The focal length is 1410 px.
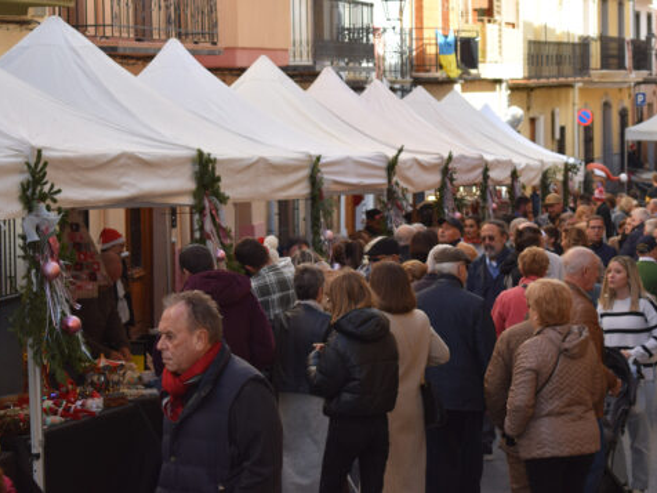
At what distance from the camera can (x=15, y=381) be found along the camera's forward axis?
12887 millimetres

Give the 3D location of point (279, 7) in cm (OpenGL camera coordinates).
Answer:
(-73, 358, -2111)

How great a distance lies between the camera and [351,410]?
6.94 metres

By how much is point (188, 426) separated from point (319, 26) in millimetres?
18795

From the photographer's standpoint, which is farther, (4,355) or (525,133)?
(525,133)

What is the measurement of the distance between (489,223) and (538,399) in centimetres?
442

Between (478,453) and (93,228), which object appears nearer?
(478,453)

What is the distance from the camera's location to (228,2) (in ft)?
65.8

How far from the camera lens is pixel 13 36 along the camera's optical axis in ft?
45.4

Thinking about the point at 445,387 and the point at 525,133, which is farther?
the point at 525,133

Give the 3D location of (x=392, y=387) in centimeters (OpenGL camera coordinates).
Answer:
(32, -70, -701)

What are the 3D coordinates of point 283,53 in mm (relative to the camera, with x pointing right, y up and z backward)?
(-678, 2922, -21299)

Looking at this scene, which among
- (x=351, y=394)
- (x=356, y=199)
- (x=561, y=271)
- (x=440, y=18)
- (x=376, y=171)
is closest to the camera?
(x=351, y=394)

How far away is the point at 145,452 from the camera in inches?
313

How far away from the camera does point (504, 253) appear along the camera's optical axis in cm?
1102

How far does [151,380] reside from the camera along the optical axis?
8.49m

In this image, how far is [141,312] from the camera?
16.2m

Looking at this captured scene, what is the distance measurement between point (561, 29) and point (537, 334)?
33633 mm

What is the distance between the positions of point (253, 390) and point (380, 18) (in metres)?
23.1

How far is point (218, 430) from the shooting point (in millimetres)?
4915

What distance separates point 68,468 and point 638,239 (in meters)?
8.58

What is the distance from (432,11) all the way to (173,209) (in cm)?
1561

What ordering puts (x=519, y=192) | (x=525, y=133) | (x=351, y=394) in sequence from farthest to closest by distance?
(x=525, y=133), (x=519, y=192), (x=351, y=394)
